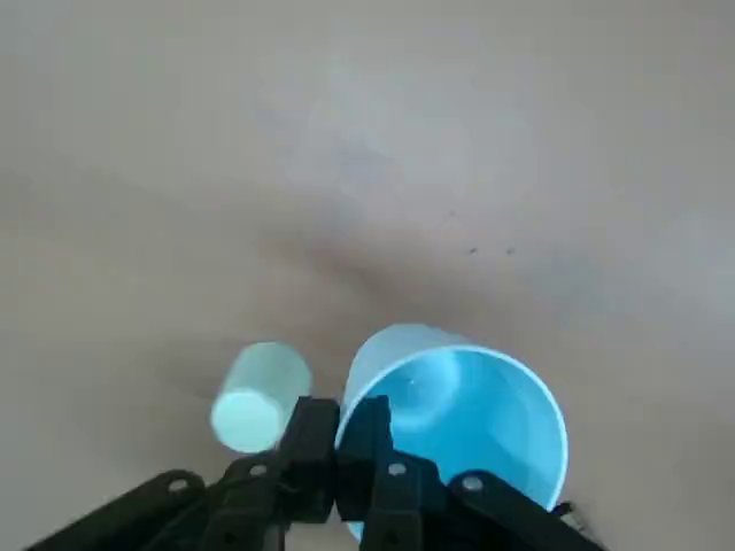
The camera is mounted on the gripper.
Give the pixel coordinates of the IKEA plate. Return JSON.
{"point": null}
At which pixel can you see the green cup, and how far away, in centimetres? Return JSON.
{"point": [261, 397], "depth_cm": 33.8}
i need the depth for point (695, 340)
I need it in centimetres. Return JSON.
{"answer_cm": 40.1}
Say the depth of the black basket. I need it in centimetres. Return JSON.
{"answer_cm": null}
